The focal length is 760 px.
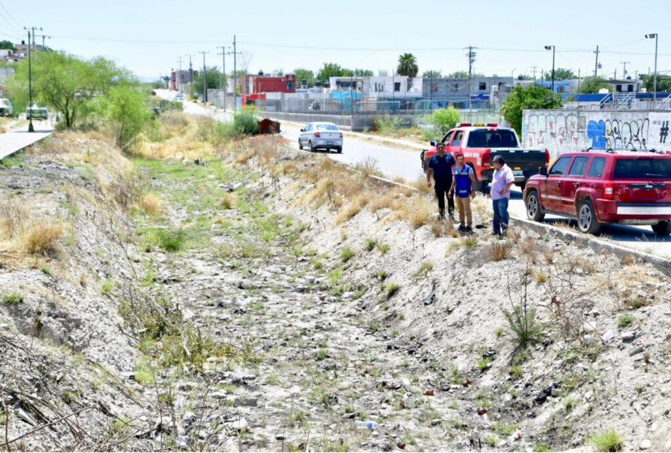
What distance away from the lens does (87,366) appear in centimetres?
1000

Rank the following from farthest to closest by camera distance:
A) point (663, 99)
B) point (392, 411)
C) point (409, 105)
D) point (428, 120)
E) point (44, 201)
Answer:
point (409, 105) > point (428, 120) > point (663, 99) > point (44, 201) > point (392, 411)

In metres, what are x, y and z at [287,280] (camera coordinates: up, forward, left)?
(-1.29, 18.11, 1.13)

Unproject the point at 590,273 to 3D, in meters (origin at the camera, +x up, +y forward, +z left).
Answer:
(-0.71, 11.73, -3.91)

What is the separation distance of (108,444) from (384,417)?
394cm

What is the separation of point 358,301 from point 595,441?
27.2 feet

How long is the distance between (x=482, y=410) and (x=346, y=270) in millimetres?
8461

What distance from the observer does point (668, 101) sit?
155ft

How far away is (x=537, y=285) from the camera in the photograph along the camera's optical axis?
1199 centimetres

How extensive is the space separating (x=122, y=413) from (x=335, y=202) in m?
14.7

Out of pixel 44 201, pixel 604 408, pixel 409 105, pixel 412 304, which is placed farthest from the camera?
pixel 409 105

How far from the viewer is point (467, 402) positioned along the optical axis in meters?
10.3

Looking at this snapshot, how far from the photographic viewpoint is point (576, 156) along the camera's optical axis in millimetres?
15586

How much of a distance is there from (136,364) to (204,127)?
51169 mm

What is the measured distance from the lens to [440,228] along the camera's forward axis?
53.7 ft

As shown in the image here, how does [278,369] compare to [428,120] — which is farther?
[428,120]

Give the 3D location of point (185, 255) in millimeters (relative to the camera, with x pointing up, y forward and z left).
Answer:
(-774, 20516, 4018)

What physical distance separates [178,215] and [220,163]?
1800cm

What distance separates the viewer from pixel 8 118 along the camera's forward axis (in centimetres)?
7938

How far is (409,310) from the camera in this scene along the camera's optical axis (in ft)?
46.6

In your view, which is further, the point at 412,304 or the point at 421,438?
the point at 412,304

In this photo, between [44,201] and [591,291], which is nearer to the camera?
[591,291]

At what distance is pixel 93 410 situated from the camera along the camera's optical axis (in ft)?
28.3
